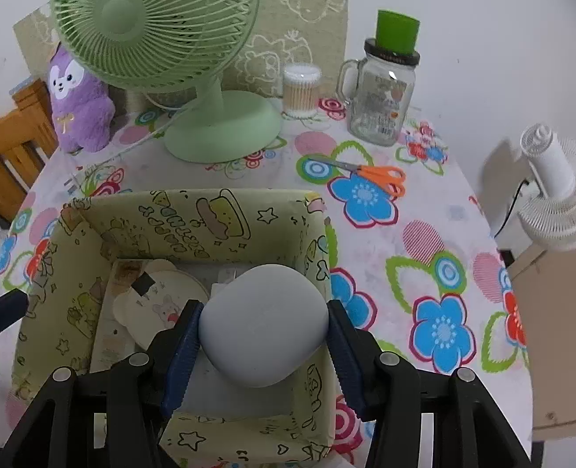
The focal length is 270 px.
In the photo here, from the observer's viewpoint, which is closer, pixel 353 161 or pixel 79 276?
pixel 79 276

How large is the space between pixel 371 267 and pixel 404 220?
7.6 cm

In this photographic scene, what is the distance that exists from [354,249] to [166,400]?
0.227m

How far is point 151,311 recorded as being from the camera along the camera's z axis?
0.608 feet

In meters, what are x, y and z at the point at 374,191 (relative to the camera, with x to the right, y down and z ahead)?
(0.104, -0.050, 0.309)

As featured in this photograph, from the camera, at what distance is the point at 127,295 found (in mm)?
184

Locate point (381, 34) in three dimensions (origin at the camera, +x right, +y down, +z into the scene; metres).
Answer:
(0.116, -0.233, 0.243)

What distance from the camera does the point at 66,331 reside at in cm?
14.4

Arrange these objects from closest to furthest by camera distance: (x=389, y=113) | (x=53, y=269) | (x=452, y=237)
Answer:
(x=53, y=269), (x=452, y=237), (x=389, y=113)

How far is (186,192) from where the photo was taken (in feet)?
0.553

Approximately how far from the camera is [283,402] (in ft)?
0.582

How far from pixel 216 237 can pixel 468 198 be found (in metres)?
0.330

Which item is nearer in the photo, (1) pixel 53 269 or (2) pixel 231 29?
(1) pixel 53 269

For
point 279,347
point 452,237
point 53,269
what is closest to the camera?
point 279,347

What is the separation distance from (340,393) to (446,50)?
54.6 cm

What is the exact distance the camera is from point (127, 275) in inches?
8.14

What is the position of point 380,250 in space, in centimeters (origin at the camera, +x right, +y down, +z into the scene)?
(9.3, 1.6, 26.3)

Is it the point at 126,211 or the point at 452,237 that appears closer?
the point at 126,211

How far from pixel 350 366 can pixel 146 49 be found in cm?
25.7

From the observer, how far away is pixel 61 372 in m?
0.054

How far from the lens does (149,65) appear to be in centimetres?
18.6

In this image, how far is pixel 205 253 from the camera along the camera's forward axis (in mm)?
215

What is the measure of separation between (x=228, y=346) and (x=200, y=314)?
2.0cm
